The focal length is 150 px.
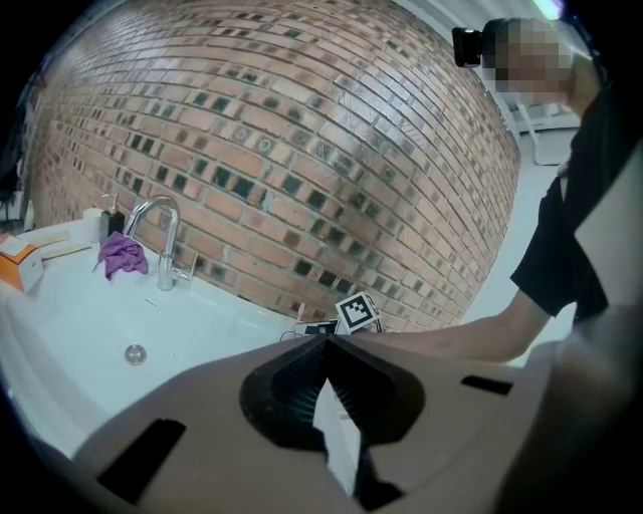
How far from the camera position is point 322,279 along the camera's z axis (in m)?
0.452

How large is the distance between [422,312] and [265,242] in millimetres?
698

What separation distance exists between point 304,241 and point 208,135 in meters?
0.399

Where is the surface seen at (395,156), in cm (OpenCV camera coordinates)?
(21.6, -30.5, 37.9)

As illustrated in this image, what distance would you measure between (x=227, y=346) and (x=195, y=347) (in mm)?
76

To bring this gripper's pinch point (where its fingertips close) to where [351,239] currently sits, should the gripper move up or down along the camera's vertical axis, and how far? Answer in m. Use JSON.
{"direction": "up", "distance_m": 0.107}

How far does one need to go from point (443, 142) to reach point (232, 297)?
0.897 meters

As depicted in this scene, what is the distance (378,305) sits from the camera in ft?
1.721

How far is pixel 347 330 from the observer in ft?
0.906

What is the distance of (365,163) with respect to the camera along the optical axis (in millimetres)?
374

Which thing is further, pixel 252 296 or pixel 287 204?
pixel 252 296

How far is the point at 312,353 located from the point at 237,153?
448 millimetres

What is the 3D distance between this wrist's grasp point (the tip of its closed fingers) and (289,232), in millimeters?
324

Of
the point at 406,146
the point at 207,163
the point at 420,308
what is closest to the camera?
the point at 207,163

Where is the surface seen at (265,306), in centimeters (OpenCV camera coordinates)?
(-17.9, 15.3, 44.6)

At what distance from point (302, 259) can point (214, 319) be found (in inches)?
11.55

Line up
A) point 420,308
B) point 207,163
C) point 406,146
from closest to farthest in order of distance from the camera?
point 207,163
point 406,146
point 420,308

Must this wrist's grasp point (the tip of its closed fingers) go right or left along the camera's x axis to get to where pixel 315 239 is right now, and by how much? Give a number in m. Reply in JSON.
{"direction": "left", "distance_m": 0.028}

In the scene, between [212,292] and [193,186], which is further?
[212,292]

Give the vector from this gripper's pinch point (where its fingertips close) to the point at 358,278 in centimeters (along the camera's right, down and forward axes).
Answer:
(10.3, 1.3, 36.4)

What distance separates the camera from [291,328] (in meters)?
0.451

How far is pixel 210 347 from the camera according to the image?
273 mm

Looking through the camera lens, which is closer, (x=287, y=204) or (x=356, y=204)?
(x=287, y=204)

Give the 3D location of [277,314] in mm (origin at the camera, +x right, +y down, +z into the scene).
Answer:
(-144, 181, 455)

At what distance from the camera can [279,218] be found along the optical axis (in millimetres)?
380

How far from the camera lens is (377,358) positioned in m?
0.071

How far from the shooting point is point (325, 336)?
0.329 ft
